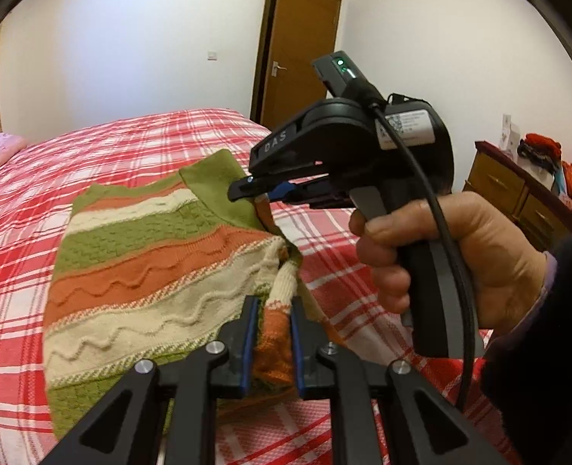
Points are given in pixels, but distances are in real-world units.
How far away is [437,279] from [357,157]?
75 millimetres

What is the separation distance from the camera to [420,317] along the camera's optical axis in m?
0.099

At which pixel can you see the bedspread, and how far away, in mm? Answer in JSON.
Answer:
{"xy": [89, 143], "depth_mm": 555}

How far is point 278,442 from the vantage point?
0.340 feet

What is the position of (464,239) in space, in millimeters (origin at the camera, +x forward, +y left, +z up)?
(95, -92, -2)

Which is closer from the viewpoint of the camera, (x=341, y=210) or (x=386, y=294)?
(x=386, y=294)

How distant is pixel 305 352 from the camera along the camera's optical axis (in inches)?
3.04

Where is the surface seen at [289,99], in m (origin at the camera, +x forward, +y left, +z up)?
(2.175, -0.054, 1.395)

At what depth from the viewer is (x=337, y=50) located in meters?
2.028

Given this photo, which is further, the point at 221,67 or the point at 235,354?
the point at 221,67

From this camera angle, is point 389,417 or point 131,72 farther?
point 131,72

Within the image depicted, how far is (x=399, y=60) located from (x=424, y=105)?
89.78 inches

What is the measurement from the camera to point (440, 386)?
0.448 ft

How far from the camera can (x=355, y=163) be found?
11.7cm

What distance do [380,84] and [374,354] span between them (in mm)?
2349

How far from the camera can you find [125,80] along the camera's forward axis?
1.343 m

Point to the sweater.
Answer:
[154,266]

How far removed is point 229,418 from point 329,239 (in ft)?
0.731

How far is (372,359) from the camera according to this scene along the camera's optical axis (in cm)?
15.8
